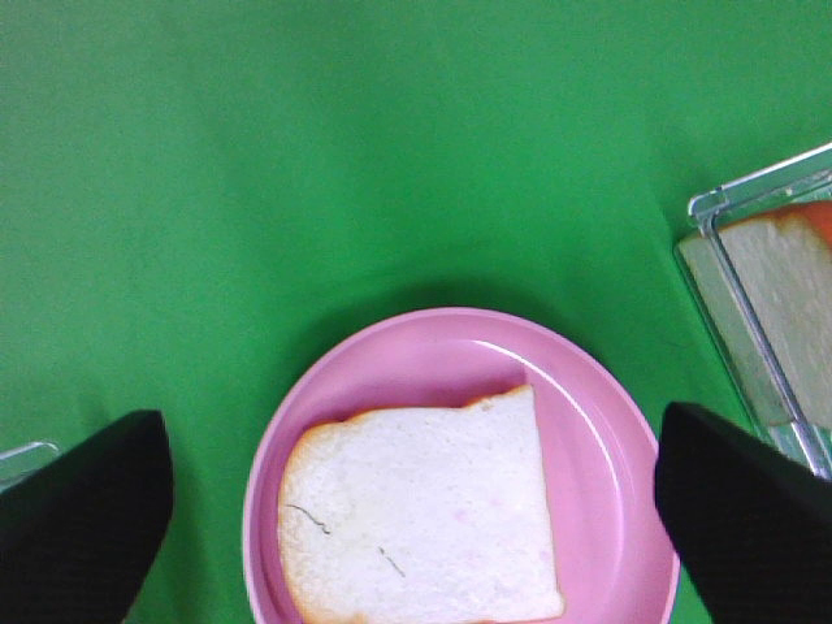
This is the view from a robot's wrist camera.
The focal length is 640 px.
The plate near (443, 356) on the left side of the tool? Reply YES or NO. NO
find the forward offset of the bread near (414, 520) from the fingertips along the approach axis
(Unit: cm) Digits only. 15
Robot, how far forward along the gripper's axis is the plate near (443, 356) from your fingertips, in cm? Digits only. 20
